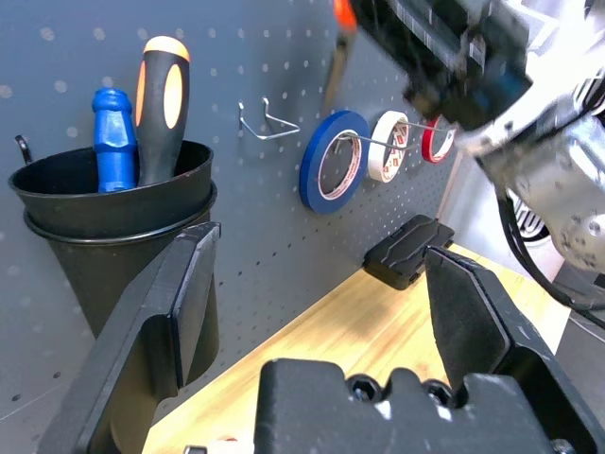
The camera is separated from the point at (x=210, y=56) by 248 millimeters.
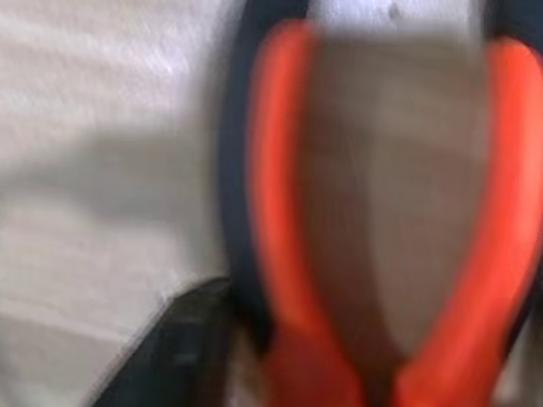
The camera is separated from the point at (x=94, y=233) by 120 millimeters.
